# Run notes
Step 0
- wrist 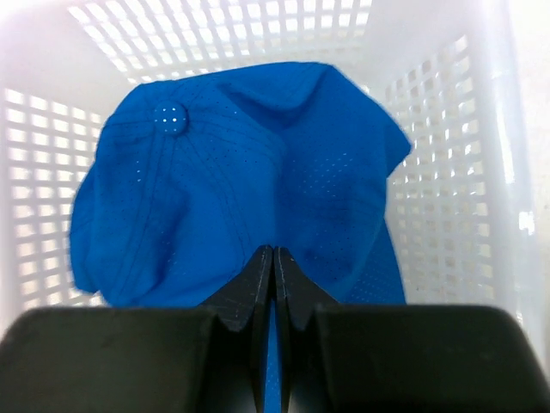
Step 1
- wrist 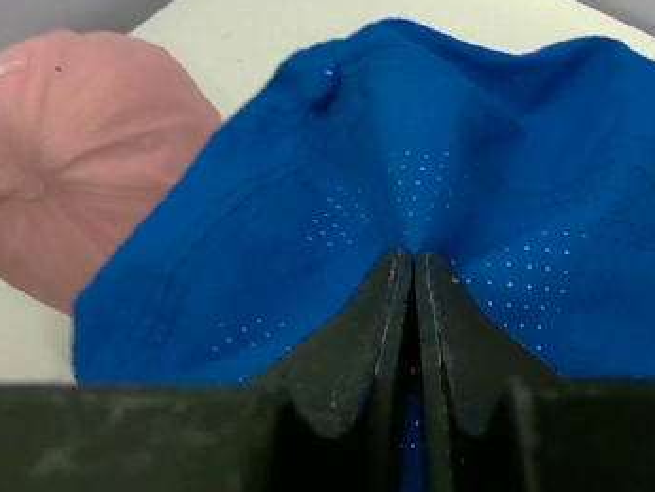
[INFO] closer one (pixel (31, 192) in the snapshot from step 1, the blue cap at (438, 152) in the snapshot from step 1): blue cap at (438, 152) in the snapshot from step 1
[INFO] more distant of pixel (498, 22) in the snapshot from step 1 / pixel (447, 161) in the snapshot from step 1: pixel (498, 22) in the snapshot from step 1
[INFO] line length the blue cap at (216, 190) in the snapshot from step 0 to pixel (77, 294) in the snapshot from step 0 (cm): 13
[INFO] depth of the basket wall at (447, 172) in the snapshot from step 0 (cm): 19
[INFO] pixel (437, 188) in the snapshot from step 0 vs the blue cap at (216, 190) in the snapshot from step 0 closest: blue cap at (216, 190) in the snapshot from step 0
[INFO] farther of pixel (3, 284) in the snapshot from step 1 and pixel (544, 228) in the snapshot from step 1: pixel (3, 284) in the snapshot from step 1
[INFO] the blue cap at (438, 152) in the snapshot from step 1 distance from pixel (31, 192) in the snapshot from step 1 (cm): 32
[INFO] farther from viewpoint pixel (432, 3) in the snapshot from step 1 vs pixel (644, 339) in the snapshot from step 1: pixel (432, 3) in the snapshot from step 1
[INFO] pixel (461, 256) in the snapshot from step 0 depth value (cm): 18
